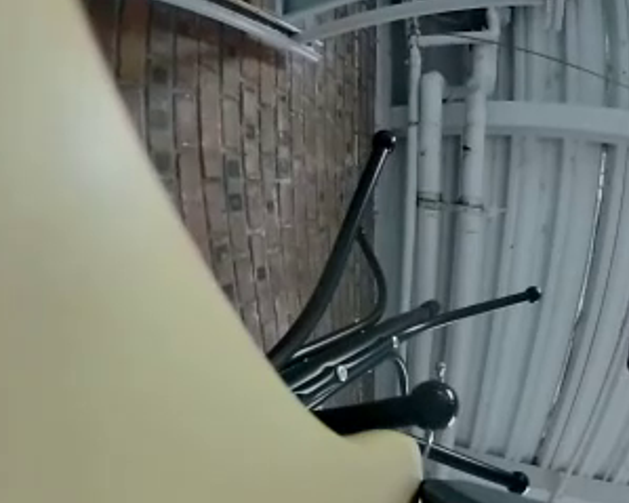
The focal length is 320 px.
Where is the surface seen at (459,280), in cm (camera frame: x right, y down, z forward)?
(56.9, 10.3, 116.5)

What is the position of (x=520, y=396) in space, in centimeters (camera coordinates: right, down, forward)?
(111.8, 76.8, 136.7)

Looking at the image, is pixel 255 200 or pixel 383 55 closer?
pixel 255 200

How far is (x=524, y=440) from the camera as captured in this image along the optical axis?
1356 mm

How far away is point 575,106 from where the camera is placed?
989 mm

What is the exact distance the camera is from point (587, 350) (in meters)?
1.132

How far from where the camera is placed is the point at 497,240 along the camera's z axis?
1.394 m

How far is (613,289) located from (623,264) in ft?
0.423

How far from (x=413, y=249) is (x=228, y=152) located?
31.11 inches

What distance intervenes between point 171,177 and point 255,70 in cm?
36.9

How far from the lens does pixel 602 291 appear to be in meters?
1.088

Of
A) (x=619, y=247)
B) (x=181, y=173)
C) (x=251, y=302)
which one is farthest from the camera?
(x=619, y=247)

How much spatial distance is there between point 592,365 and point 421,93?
148.9 centimetres

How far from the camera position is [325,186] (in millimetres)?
1089

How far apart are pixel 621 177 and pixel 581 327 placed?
733 mm

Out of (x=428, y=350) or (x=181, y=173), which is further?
(x=428, y=350)

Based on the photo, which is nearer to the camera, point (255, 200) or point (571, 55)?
point (255, 200)

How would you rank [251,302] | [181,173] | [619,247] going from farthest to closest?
1. [619,247]
2. [251,302]
3. [181,173]

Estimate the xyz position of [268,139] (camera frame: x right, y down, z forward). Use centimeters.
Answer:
(-12.7, -29.9, 87.2)

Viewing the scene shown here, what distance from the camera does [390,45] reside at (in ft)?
4.349

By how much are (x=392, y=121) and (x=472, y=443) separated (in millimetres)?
1894

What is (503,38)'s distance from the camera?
4.120 ft

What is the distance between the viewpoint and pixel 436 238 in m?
1.206
